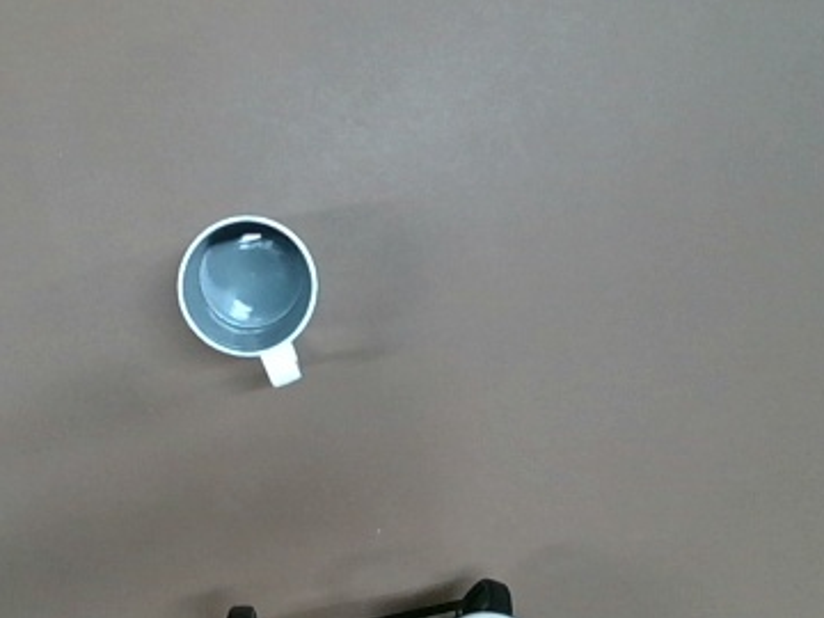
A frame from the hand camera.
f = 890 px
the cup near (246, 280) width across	89 millimeters
